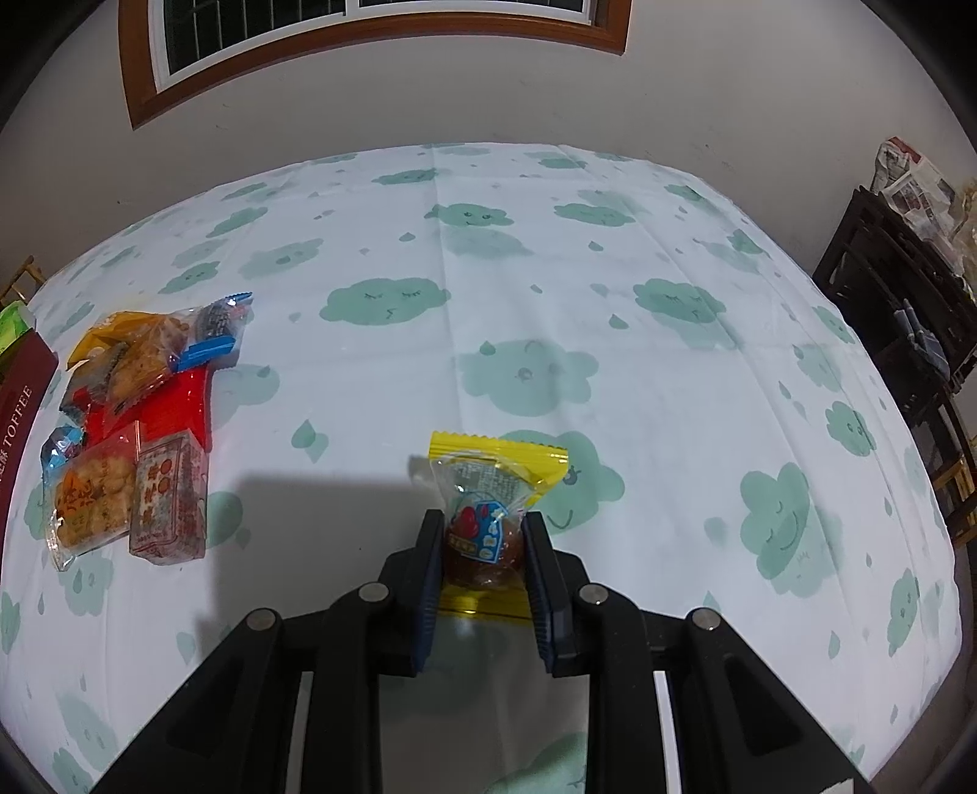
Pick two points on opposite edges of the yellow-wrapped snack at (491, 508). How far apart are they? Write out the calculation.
Physical span ≈ 4.7 cm
Opposite edges: (481, 590), (500, 439)
Span in the image = √((500 − 481)² + (590 − 439)²) = 152 px
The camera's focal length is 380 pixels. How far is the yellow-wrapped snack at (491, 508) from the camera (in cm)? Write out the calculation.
Distance from the camera = focal length × physical span ÷ span in the image = 380 × 4.7 ÷ 152 = 11.8 cm
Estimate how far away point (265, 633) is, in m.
0.060
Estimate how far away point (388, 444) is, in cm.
14.7
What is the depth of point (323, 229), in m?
0.250
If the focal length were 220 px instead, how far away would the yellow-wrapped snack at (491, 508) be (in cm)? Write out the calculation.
Distance from the camera = focal length × physical span ÷ span in the image = 220 × 4.7 ÷ 152 = 6.8 cm
